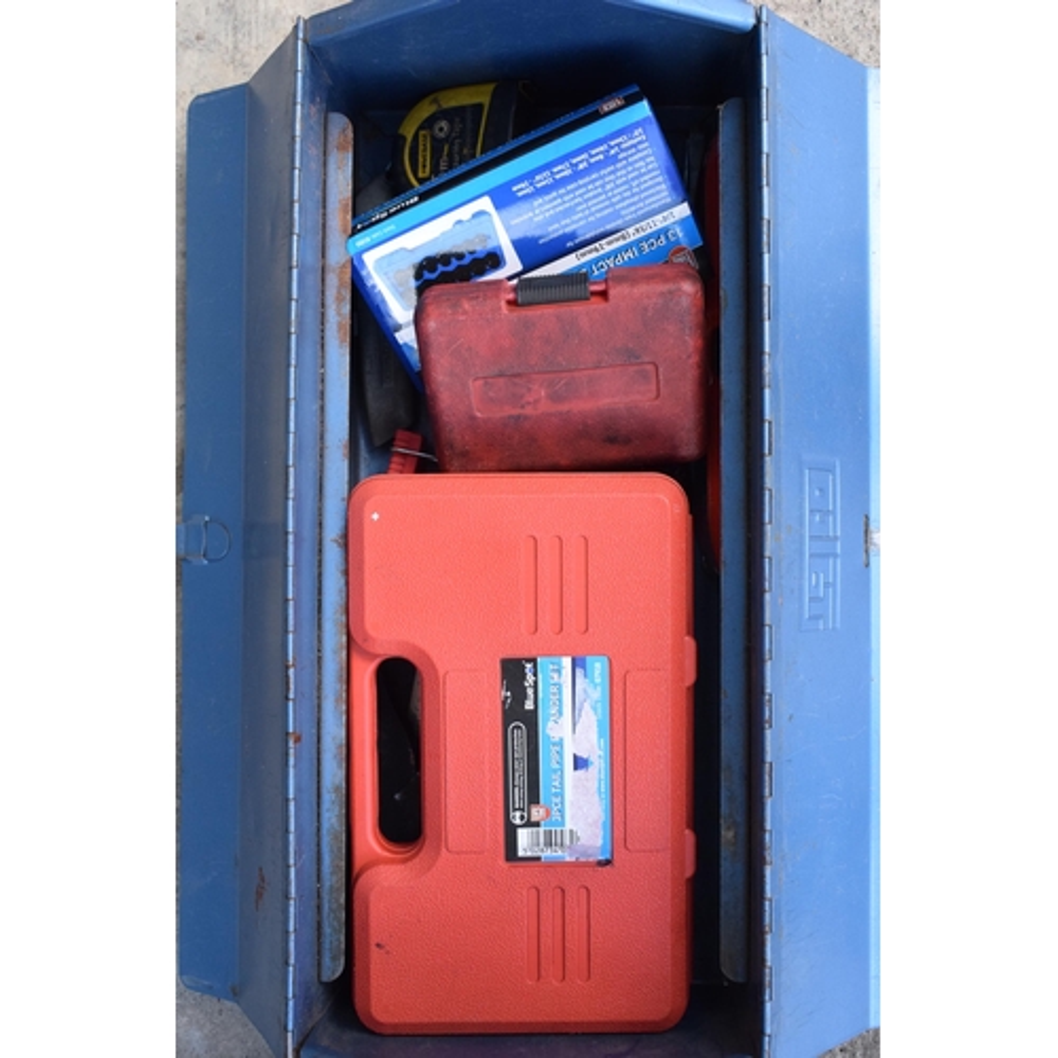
So how far is the tool case latch near (x=553, y=288) from the toolbox hinge near (x=767, y=525), in m?
=> 0.156 m.
If I drew a straight line from the red plastic tool case near (x=477, y=788) to the blue product packaging near (x=530, y=212), how long would it be, in m?
=> 0.287 m.
how far away is the blue product packaging from the camera in this shot
Report lengths in m.
=> 0.759 m.
